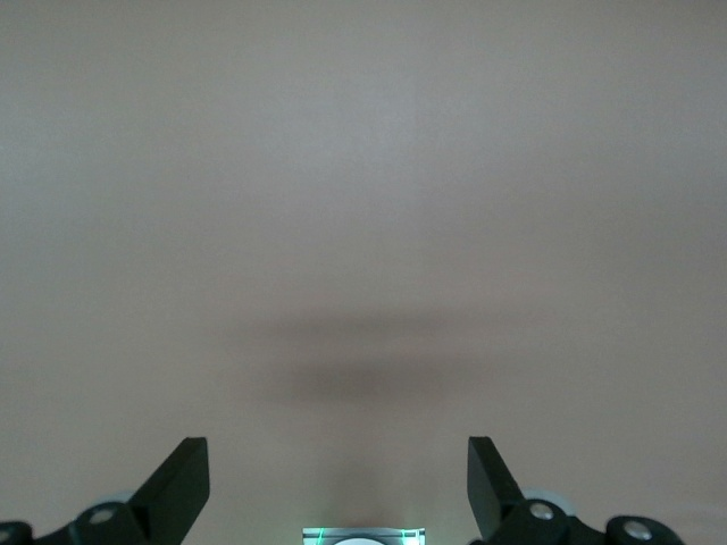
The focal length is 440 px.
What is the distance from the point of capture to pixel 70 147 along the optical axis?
1.968 feet

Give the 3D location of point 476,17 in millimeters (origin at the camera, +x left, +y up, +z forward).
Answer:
(-139, 331, 556)

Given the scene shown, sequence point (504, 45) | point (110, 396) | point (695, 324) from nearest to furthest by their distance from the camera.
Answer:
point (504, 45)
point (695, 324)
point (110, 396)

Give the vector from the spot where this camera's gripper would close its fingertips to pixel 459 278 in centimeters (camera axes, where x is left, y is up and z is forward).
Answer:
(-13.9, 6.0, 45.2)

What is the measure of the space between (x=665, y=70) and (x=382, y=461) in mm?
663

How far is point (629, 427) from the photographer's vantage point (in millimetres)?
647

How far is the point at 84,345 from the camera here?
64.9 centimetres

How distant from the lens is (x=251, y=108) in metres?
0.584

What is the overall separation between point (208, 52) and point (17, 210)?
0.352 m

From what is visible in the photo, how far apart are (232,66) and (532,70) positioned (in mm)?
391

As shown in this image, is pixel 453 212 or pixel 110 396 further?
pixel 110 396

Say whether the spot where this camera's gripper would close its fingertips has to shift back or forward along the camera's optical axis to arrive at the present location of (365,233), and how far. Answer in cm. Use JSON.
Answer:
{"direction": "forward", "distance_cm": 44.5}

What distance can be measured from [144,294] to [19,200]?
215mm

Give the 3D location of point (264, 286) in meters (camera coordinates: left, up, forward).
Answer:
(0.146, -0.013, 0.626)

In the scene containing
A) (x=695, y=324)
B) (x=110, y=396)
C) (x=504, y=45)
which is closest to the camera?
(x=504, y=45)

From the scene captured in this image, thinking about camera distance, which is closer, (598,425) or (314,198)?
(314,198)

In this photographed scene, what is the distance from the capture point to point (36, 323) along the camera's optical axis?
0.645 meters

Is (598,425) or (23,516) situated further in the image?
(23,516)

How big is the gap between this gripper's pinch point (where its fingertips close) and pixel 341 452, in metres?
0.544

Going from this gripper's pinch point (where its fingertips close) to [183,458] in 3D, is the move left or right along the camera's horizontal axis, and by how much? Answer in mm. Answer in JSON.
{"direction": "left", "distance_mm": 47}

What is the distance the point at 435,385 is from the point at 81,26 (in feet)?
2.243

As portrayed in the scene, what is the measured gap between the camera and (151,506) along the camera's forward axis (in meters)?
0.114

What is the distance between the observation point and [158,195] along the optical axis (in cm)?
60.8

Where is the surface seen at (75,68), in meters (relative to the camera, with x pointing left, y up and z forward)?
(0.388, 0.278, 0.581)

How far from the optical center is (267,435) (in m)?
0.667

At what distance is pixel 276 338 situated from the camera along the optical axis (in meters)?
0.639

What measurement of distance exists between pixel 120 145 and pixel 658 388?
2.739 ft
